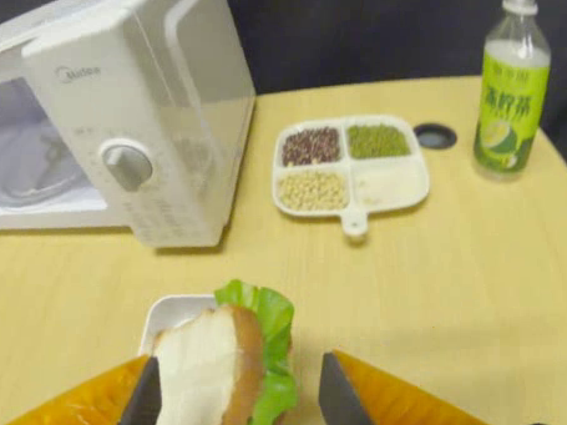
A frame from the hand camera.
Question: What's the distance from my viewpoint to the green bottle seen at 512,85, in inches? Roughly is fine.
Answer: 11 inches.

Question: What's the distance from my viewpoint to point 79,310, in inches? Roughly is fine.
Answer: 13 inches.

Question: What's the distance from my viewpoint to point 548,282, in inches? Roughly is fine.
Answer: 11 inches.

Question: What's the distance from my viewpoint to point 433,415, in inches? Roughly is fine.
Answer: 4 inches.

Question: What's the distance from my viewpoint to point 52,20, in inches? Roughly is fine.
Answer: 10 inches.

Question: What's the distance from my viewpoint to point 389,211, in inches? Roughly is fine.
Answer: 15 inches.

